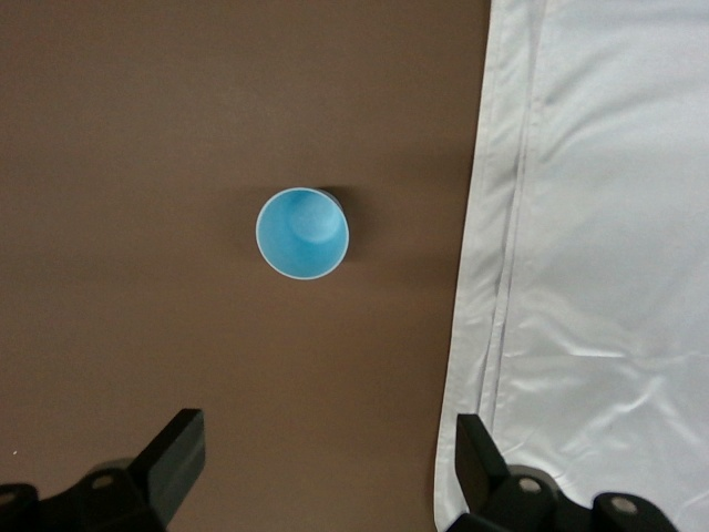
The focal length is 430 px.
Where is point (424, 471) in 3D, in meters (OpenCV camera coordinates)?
(0.080, 0.241, 0.513)

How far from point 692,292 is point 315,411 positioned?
0.420 metres

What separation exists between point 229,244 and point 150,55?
18.6cm

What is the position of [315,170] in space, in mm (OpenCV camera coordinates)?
(-41, -97, 415)

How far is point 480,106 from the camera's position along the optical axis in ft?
1.287

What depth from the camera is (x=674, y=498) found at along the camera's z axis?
0.511m

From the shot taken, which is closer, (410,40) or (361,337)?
(410,40)

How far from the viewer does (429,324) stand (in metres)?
0.457

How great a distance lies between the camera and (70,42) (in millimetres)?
389

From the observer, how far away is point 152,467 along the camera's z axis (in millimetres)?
114

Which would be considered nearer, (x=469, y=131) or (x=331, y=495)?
(x=469, y=131)

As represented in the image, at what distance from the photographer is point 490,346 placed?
459mm

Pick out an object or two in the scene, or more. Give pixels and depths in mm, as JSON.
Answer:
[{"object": "blue cup", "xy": [302, 233], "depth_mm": 432}]

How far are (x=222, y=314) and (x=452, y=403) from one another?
0.899 feet

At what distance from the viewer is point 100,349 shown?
480 millimetres

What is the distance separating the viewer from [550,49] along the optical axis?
37.4cm

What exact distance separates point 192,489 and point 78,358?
212 mm
